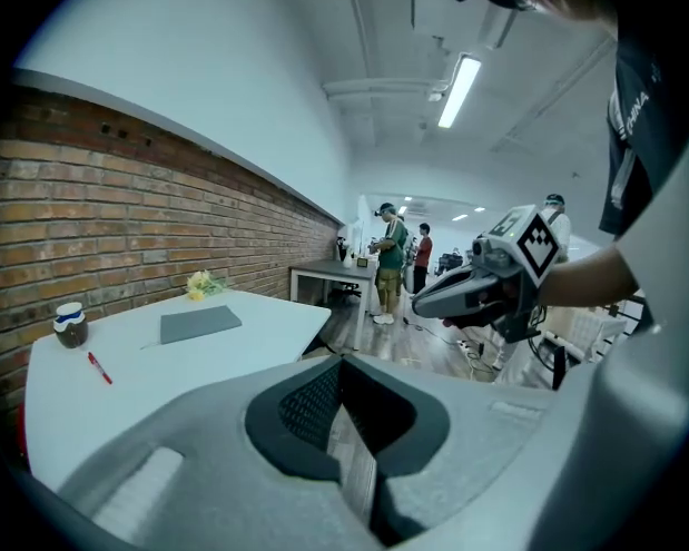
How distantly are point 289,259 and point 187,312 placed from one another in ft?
4.063

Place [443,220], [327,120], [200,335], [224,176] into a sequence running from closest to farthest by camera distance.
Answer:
[200,335] < [224,176] < [327,120] < [443,220]

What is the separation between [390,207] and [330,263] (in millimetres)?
1196

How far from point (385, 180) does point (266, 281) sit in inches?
114.25

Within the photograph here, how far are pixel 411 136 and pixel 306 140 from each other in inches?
95.07

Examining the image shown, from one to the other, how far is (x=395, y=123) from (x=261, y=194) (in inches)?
106.81

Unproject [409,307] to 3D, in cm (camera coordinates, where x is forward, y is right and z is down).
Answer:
(304.3, 121.8, 61.3)

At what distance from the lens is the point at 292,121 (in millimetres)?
1005

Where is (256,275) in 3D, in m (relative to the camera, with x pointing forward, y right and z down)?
(1.170, -0.655, 0.002)

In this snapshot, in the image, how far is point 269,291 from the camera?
1360 mm

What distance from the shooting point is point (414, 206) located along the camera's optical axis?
397.7 centimetres

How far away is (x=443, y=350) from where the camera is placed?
1.690 meters

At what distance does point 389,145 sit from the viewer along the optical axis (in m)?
2.765

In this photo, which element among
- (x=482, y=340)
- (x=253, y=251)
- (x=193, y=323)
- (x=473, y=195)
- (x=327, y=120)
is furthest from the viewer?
(x=473, y=195)

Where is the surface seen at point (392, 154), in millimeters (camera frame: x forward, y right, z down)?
(2802, 944, -2376)

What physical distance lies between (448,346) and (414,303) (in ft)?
6.901

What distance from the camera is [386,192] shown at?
3.017 meters

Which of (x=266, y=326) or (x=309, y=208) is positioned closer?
(x=266, y=326)

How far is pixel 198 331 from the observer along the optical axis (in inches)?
13.52

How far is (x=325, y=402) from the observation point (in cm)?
8.7

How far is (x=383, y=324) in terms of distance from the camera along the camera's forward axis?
2.278m

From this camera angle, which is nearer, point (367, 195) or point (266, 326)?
point (266, 326)

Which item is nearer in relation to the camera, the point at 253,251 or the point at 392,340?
the point at 253,251
